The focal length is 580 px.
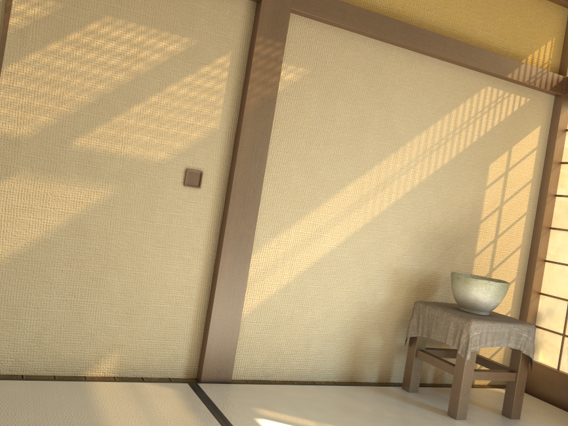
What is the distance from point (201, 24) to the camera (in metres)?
3.25

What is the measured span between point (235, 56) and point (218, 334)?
1.61 meters

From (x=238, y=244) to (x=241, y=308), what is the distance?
377 millimetres

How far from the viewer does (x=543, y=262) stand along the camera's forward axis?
175 inches

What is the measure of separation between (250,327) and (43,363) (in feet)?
3.86

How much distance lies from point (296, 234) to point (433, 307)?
0.99 m

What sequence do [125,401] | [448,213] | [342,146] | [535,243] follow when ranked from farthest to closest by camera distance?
[535,243], [448,213], [342,146], [125,401]

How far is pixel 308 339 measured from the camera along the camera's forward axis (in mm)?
3715

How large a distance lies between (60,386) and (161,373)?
594 mm

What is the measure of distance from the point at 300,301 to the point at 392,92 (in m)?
1.49

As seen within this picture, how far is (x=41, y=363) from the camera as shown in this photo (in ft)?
9.95

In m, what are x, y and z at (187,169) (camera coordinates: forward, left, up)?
(3.28, 0.54, 0.25)

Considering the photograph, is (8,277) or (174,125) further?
(174,125)

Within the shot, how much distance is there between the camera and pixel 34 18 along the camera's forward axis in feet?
9.44

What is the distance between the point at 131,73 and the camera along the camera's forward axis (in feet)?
10.2

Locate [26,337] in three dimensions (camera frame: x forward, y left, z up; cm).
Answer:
(299, 133, -65)

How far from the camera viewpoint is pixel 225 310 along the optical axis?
11.1 ft

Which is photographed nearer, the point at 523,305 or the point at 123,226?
the point at 123,226

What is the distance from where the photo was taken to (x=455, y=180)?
4.13 m

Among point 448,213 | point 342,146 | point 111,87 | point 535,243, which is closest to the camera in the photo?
point 111,87

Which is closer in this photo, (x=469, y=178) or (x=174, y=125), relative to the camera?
(x=174, y=125)

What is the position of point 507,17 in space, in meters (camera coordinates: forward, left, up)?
(4.21, -1.61, 1.41)

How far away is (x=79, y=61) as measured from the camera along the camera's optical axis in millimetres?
2988
